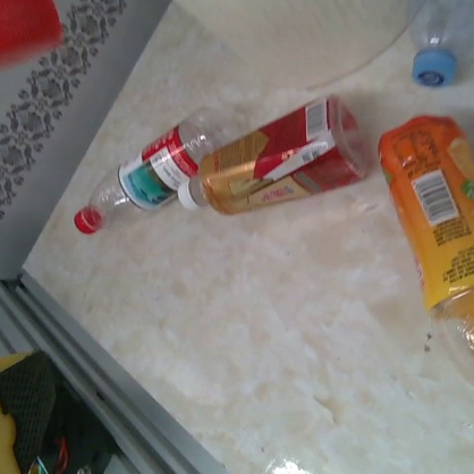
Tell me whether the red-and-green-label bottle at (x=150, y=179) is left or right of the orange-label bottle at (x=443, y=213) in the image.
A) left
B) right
A
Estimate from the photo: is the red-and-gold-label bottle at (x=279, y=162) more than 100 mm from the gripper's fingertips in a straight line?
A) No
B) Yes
B
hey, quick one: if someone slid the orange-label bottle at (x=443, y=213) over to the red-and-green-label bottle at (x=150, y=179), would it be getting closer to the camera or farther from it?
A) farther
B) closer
A
